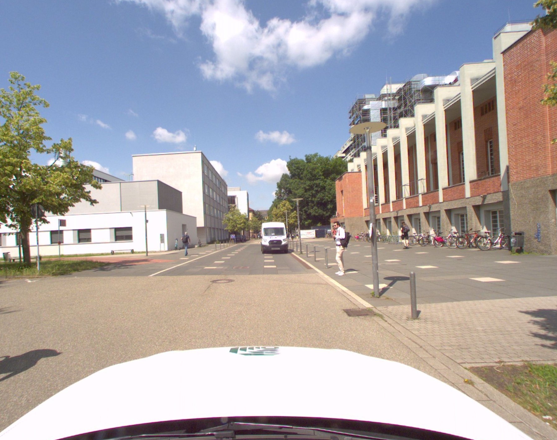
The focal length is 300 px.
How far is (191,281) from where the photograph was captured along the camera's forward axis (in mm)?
9484

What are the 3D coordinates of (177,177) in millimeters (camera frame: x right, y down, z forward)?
(-17560, -7223, 51118)

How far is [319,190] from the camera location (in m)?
69.9

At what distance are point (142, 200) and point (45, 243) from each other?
11417 millimetres

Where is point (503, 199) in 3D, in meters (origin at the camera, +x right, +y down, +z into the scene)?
(12.22, -1.08, 18.01)

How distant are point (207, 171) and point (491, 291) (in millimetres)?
53947

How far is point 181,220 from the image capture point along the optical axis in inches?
1486

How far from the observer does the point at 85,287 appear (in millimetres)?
8770

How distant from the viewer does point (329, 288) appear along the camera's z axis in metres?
8.07

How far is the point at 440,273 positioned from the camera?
9.50 meters

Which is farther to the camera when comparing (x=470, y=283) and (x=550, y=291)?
(x=470, y=283)

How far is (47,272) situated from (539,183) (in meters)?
20.6

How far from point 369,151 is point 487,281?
4391 millimetres

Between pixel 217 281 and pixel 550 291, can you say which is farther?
pixel 217 281

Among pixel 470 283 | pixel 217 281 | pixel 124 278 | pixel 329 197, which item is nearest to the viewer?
pixel 470 283

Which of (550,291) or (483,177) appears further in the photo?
(483,177)

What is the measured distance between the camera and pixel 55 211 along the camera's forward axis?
13754 millimetres

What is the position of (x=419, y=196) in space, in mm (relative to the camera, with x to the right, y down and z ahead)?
(11661, -1911, 27016)

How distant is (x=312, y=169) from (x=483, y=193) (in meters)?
52.3

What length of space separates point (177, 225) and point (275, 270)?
2652 centimetres

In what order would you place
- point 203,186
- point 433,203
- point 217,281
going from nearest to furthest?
point 217,281 < point 433,203 < point 203,186

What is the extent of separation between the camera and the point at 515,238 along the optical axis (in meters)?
13.8

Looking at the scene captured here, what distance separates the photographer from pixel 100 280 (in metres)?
10.3
